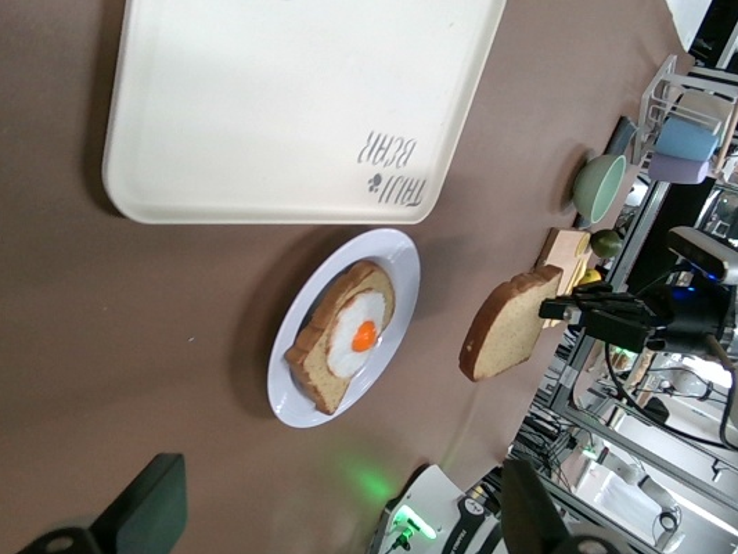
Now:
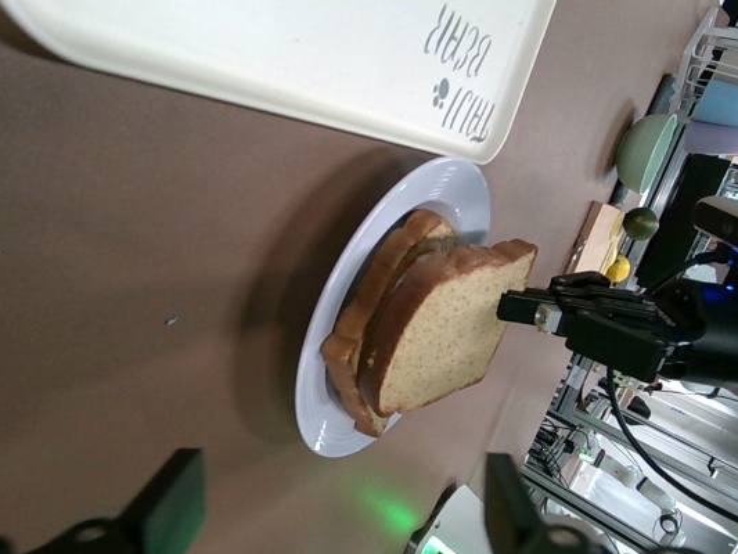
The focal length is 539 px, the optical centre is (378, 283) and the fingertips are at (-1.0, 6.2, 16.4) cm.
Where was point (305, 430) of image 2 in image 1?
[276, 408]
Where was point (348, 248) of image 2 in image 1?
[301, 292]
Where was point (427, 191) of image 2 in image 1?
[363, 251]
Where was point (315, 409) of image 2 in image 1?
[283, 394]
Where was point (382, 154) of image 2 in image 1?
[330, 228]
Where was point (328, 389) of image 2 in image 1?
[293, 382]
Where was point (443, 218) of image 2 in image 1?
[378, 266]
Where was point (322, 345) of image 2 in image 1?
[285, 354]
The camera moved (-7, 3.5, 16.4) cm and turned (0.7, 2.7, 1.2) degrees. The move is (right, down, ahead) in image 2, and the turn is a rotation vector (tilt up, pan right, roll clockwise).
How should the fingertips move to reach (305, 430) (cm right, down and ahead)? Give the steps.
Same point in image 1: (276, 408)
Lens distortion: small
Corrected for the turn = (276, 408) rotated by (-0.7, -2.7, -1.2) degrees = (252, 419)
Parallax in x = 252 - 305 = -53 px
Pixels from centre = 252 - 378 = -126 px
Depth = (focal length × move right - pixels from centre × move ahead) / parallax = (539 × (-7) - (-126) × 16.4) / (-53) = (-3773 - (-2066.4)) / (-53) = -1706.6 / (-53) = 32.2 cm
Right of the camera = (x - centre x) × depth / focal length = (305 - 378) × 32.2 / 539 = -4.4 cm
Down from the camera = (y - centre y) × depth / focal length = (430 - 283) × 32.2 / 539 = 8.8 cm
From the fingertips = (right, down, depth) - fingertips = (-4.4, 8.8, 32.2) - (-1.0, 6.2, 16.4) = (-3.4, 2.6, 15.8) cm
Between the fingers? no
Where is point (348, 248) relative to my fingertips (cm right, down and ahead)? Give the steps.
Same point in image 1: (301, 292)
Lens distortion: small
Corrected for the turn = (301, 292) rotated by (-0.7, -2.7, -1.2) degrees = (275, 301)
Parallax in x = 275 - 348 = -73 px
Pixels from centre = 275 - 378 = -103 px
Depth = (focal length × move right - pixels from centre × move ahead) / parallax = (539 × (-7) - (-103) × 16.4) / (-73) = (-3773 - (-1689.2)) / (-73) = -2083.8 / (-73) = 28.5 cm
Right of the camera = (x - centre x) × depth / focal length = (348 - 378) × 28.5 / 539 = -1.6 cm
Down from the camera = (y - centre y) × depth / focal length = (248 - 283) × 28.5 / 539 = -1.9 cm
From the fingertips = (right, down, depth) - fingertips = (-1.6, -1.9, 28.5) - (-1.0, 6.2, 16.4) = (-0.6, -8.1, 12.1) cm
Between the fingers? no
